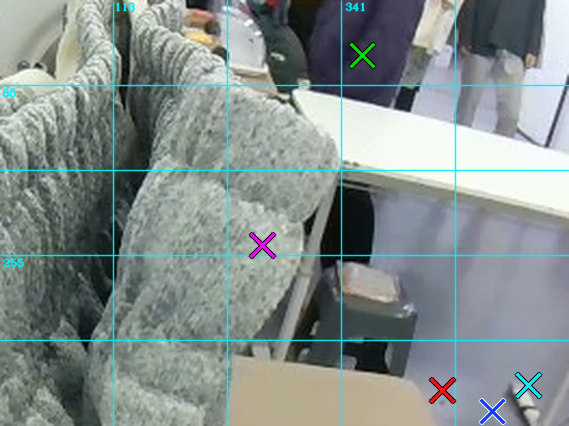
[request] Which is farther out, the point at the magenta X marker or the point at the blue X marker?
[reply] The point at the blue X marker
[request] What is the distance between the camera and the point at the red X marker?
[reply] 2.54 meters
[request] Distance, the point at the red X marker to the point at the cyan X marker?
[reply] 0.39 meters
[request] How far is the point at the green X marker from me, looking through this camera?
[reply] 2.37 meters
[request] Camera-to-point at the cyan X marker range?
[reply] 2.69 meters
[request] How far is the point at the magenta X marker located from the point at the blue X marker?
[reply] 2.57 meters
